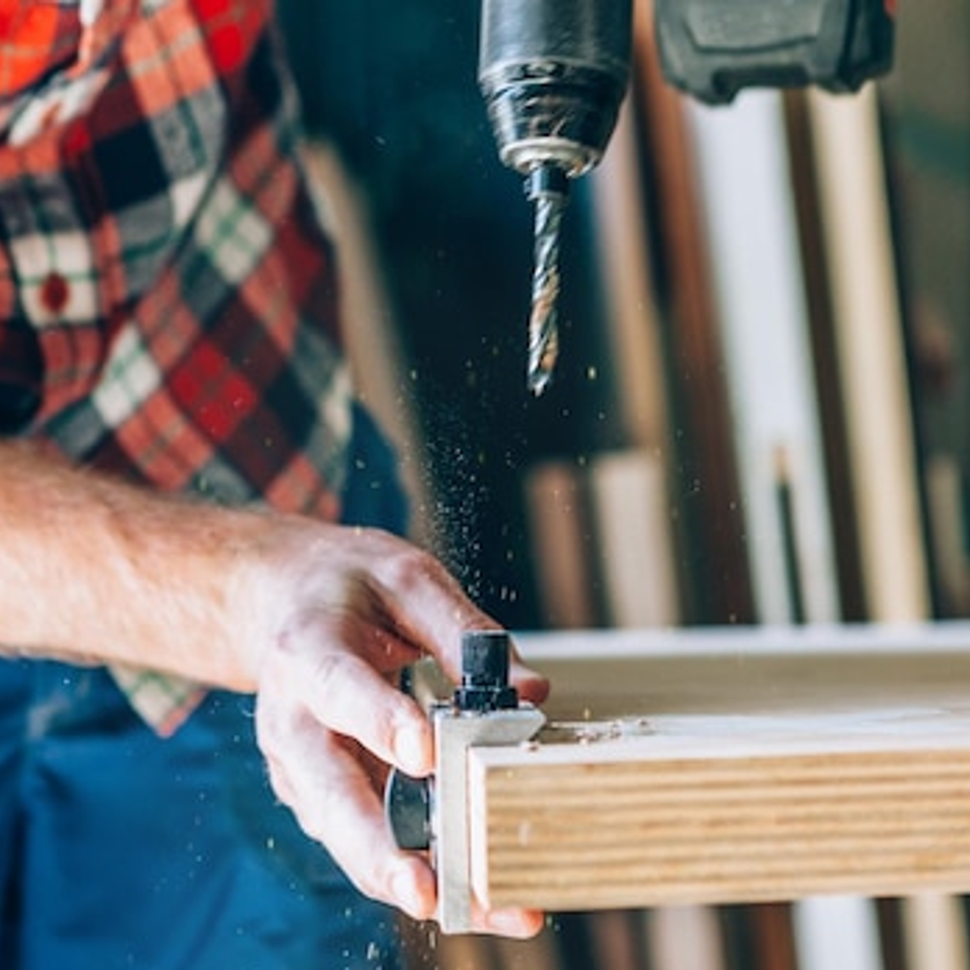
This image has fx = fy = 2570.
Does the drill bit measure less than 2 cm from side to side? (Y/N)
Y
